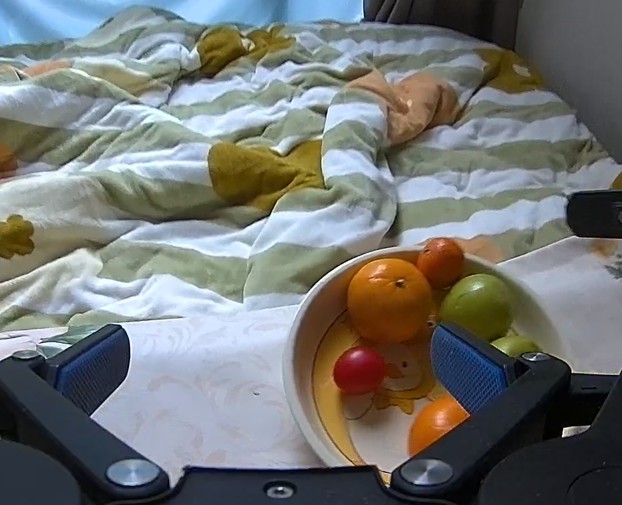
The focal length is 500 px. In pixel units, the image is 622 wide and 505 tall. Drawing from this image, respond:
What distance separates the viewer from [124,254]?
0.632 metres

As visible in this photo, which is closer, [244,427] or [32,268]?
[244,427]

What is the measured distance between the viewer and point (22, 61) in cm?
95.9

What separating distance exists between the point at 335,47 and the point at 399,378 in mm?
929

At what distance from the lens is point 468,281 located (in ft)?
1.067

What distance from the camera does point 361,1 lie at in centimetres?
141.6

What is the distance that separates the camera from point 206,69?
3.228 ft

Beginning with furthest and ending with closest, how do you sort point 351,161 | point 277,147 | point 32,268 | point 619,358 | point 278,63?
1. point 278,63
2. point 277,147
3. point 351,161
4. point 32,268
5. point 619,358

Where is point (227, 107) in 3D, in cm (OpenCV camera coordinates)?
(-15.6, -27.2, 90.0)

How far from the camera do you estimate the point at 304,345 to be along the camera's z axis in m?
0.320

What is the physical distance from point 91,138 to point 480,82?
79.1 cm

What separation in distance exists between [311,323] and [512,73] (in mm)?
963

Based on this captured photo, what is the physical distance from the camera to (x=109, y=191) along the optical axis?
2.163 feet

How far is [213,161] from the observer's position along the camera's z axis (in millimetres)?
692

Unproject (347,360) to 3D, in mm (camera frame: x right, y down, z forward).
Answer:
(23, 68, 306)

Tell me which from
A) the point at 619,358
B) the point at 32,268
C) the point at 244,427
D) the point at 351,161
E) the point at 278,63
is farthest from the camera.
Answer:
the point at 278,63

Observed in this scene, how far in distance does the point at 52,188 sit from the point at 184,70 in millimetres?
447

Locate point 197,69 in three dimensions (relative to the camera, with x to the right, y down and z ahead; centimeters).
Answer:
(-23.6, -38.3, 97.6)

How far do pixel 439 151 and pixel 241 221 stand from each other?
0.383 m

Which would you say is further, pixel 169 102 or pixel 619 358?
pixel 169 102

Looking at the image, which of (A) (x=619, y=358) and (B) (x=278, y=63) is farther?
(B) (x=278, y=63)

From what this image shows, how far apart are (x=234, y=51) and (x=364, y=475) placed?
3.510 ft

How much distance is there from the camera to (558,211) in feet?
2.164
